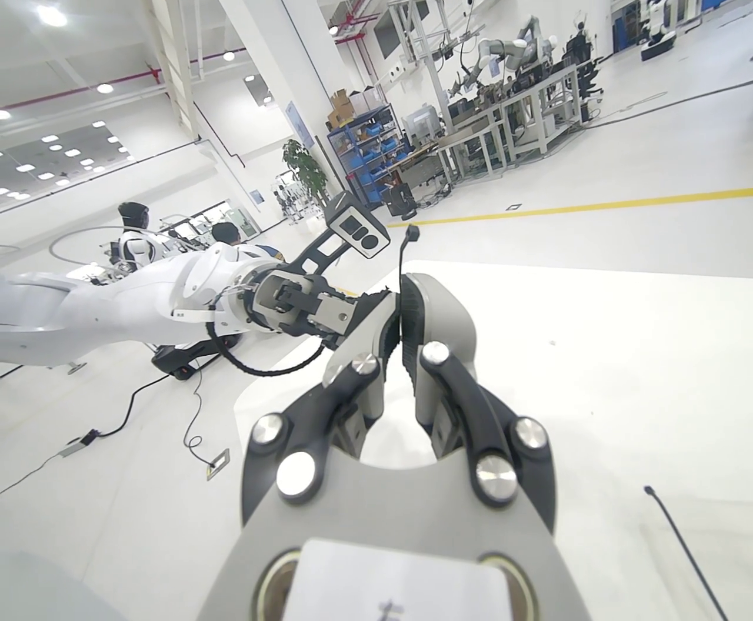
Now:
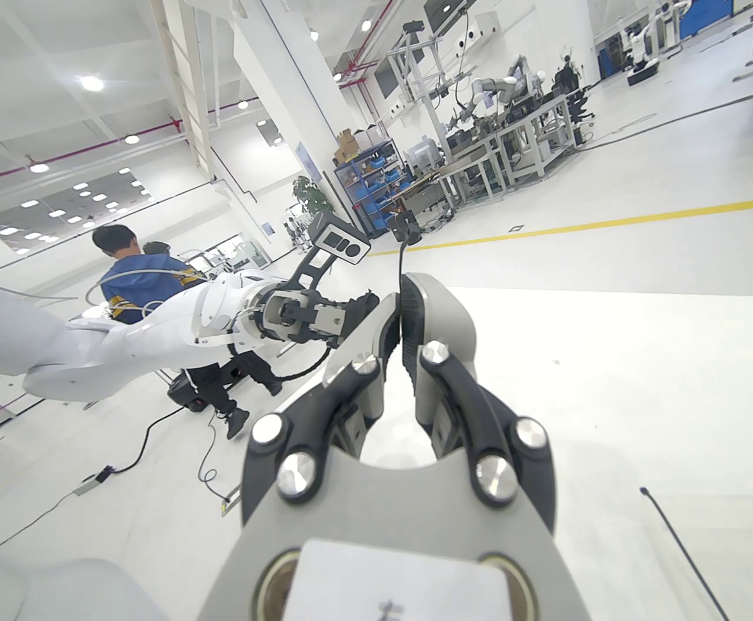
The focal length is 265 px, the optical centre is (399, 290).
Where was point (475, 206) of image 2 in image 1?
[473, 182]
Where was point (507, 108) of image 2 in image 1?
[515, 75]
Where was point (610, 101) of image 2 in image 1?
[621, 76]
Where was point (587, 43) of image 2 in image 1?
[603, 10]
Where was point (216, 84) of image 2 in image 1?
[198, 30]
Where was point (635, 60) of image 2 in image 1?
[652, 32]
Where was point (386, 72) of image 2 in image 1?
[387, 28]
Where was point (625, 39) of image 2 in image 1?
[643, 7]
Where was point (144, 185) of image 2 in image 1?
[121, 142]
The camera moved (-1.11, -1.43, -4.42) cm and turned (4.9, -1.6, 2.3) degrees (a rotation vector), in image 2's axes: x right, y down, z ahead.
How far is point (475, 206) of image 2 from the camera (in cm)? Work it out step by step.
In image 1: (473, 182)
Lens distortion: small
Without the rotation = (473, 182) rotated by (-4.9, 1.6, -2.3) degrees = (475, 204)
Parallax in y = 204 − 206 = -2 px, too small to triangulate
Depth ≈ 388.2 cm
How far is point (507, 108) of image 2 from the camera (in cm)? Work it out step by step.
In image 1: (515, 75)
Lens distortion: small
Without the rotation = (515, 75) rotated by (-4.9, 1.6, -2.3) degrees = (508, 104)
Parallax in y = 104 − 108 = -4 px, too small to triangulate
Depth ≈ 339.2 cm
